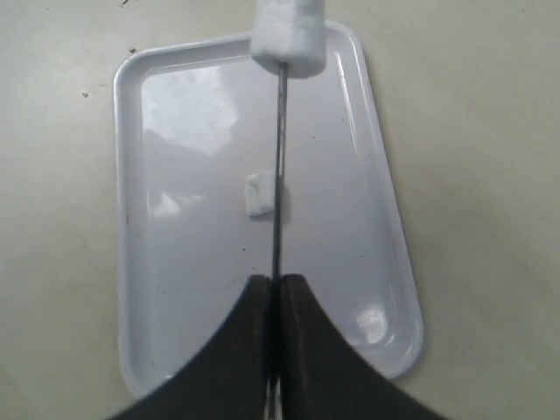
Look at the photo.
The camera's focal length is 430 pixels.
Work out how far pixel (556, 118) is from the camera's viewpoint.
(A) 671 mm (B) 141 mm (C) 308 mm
C
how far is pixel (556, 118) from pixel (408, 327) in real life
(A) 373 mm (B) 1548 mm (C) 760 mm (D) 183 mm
D
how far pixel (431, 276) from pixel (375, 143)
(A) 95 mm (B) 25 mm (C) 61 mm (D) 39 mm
A
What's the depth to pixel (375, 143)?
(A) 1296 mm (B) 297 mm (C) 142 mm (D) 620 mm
B
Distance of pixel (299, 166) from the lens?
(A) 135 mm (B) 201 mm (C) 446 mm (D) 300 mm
D
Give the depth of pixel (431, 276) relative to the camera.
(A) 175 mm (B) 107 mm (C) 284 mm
C
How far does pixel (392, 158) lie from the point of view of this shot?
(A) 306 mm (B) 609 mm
A
